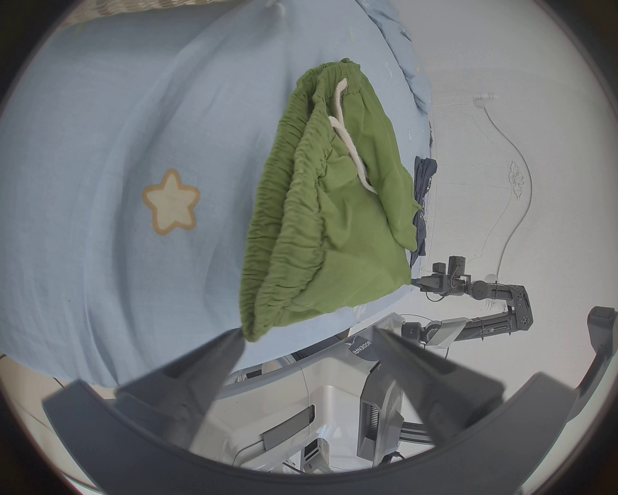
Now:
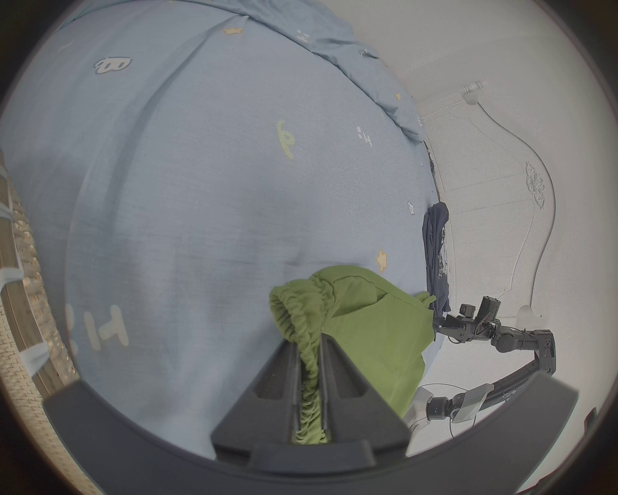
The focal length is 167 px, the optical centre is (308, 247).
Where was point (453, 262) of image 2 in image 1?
[432, 222]
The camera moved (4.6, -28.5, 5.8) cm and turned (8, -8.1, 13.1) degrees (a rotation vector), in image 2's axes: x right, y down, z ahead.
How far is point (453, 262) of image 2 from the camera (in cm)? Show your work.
Same point in image 1: (432, 222)
Lens distortion: too large to triangulate
Depth ~ 69.3 cm
